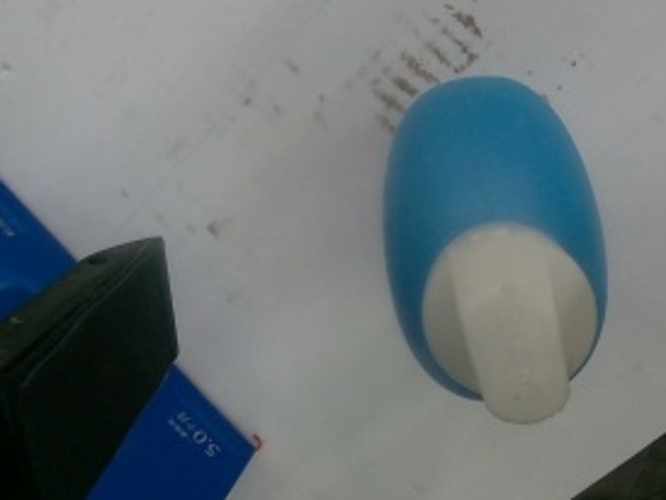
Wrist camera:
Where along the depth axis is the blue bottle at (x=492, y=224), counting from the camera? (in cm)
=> ~10.8cm
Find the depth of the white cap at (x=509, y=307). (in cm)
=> ~9.3cm
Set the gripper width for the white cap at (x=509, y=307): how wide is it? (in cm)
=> ~3.2cm
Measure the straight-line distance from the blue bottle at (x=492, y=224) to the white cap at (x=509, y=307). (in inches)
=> ~0.8in
